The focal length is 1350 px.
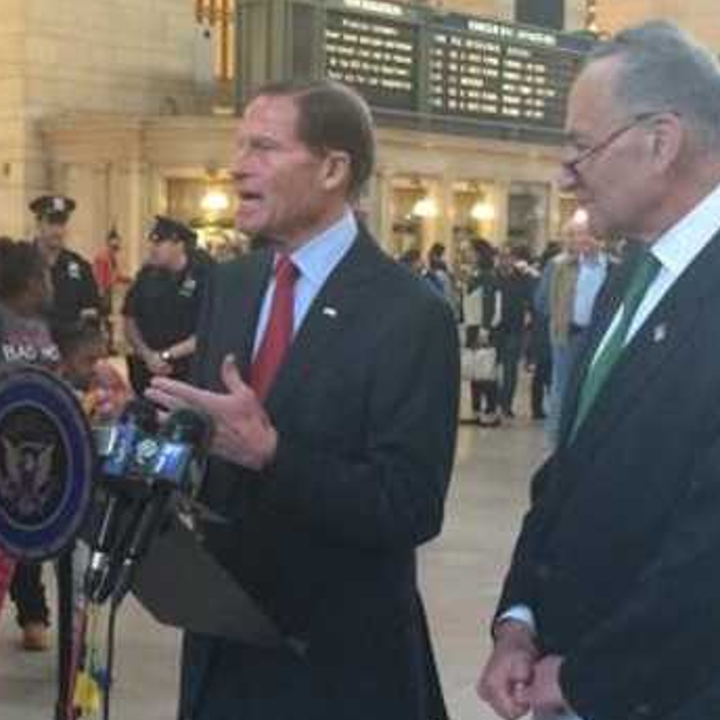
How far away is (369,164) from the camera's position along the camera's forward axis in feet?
7.44

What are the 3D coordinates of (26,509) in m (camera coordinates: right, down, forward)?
(-0.47, 0.21, 1.88)

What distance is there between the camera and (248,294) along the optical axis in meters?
2.38

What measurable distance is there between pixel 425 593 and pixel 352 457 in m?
4.41

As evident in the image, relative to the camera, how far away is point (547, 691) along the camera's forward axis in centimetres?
197

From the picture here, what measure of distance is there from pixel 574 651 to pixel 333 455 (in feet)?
1.50

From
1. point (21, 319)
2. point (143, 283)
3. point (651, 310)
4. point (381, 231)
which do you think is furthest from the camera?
point (381, 231)

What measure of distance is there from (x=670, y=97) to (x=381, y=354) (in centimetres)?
58

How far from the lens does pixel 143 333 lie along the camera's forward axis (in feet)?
28.8

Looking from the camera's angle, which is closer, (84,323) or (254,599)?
(254,599)

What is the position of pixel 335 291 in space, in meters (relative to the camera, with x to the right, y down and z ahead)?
(-0.04, -0.11, 2.20)

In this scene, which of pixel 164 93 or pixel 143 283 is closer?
pixel 143 283

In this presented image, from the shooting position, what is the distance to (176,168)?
1564 cm

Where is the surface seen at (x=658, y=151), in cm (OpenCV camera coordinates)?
(42, -29, 194)

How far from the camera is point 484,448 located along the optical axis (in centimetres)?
1108

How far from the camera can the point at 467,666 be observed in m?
5.46

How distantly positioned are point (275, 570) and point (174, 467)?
0.50 metres

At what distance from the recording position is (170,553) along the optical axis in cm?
188

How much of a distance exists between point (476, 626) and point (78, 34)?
1252 cm

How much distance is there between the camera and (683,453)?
1855mm

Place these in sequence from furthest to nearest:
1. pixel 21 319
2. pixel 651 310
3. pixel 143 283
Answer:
pixel 143 283 → pixel 21 319 → pixel 651 310

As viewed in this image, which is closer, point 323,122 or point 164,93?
point 323,122

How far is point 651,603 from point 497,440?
9.79 m
